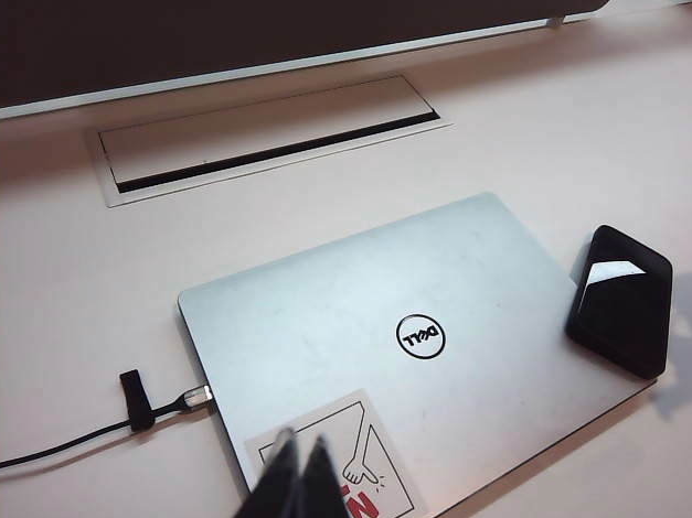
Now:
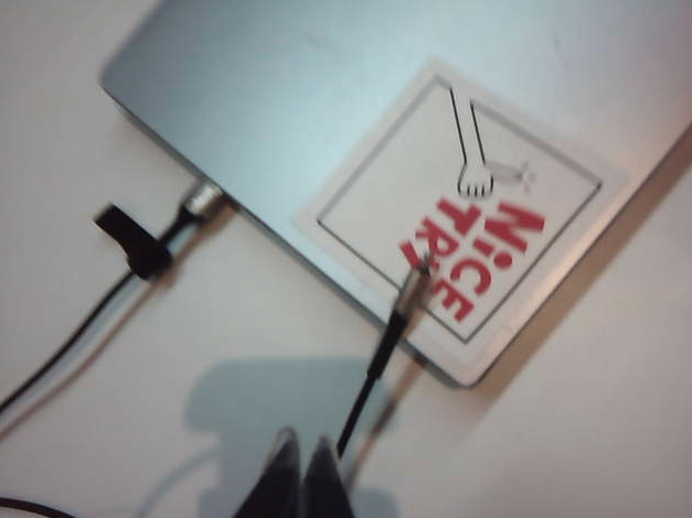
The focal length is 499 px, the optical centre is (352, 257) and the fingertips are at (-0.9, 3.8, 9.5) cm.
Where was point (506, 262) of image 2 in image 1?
out of view
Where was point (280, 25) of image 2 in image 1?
[294, 325]
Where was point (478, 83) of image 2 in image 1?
[378, 416]
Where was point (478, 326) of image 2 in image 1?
out of view
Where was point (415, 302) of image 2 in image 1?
out of view
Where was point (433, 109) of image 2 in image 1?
[350, 418]
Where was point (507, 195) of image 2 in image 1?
[366, 489]
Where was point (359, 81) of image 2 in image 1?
[320, 380]
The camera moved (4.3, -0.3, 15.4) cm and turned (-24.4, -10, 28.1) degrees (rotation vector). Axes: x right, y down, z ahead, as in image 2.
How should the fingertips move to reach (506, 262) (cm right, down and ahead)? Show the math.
In image 1: out of view, so can't triangulate
Depth ≈ 18.2 cm
Right of the camera = (x - centre x) × depth / focal length = (506 - 352) × 18.2 / 499 = 5.6 cm
Down from the camera = (y - centre y) × depth / focal length = (262 - 257) × 18.2 / 499 = 0.2 cm
From the fingertips = (right, down, depth) - fingertips = (5.6, 0.2, 18.2) - (-0.9, 3.8, 9.5) = (6.5, -3.6, 8.7) cm
Would the fingertips close on that exact spot? no
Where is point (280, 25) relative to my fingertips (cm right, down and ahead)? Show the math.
In image 1: (294, 325)
Lens distortion: small
Without the rotation = (294, 325) rotated by (24.4, 10, -28.1) degrees = (366, 115)
Parallax in y = 115 - 25 = 90 px
Pixels from centre = 115 - 257 = -142 px
Depth = (focal length × move down - pixels from centre × move ahead) / parallax = (499 × (-0.3) - (-142) × 15.4) / 90 = (-149.7 - (-2186.8)) / 90 = 2037.1 / 90 = 22.6 cm
Right of the camera ≈ -3.2 cm
Down from the camera ≈ -10.4 cm
From the fingertips = (right, down, depth) - fingertips = (-3.2, -10.4, 22.6) - (-0.9, 3.8, 9.5) = (-2.3, -14.2, 13.1) cm
Would the fingertips close on that exact spot? no
